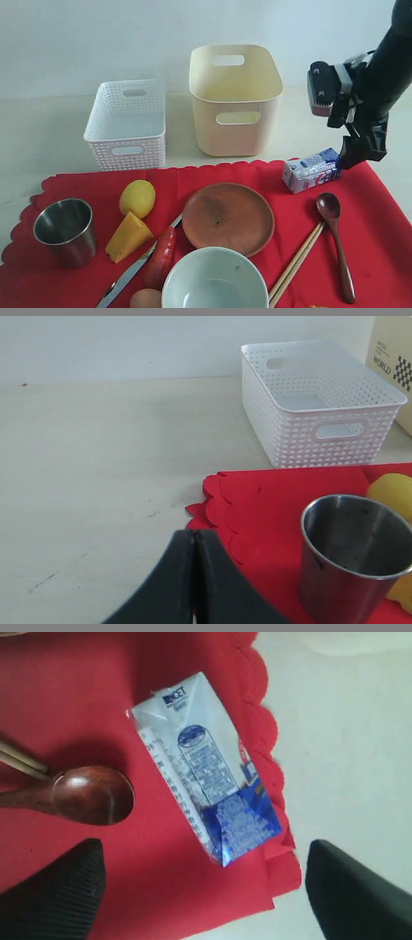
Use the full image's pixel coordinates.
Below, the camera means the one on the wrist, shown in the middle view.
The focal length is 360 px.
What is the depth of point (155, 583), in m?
0.083
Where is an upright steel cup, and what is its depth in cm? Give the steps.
Pixel: (356, 561)
Edge pixels: (301, 601), (387, 508)
Apparent size = √((387 - 301)² + (601 - 508)²) = 127 px
Actual size ≈ 9.8 cm
Distance from the camera = focal length · actual size / apparent size = 360 · 9.8 / 127 = 27.8 cm
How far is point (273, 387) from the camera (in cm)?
58.8
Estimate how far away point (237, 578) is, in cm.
8.6
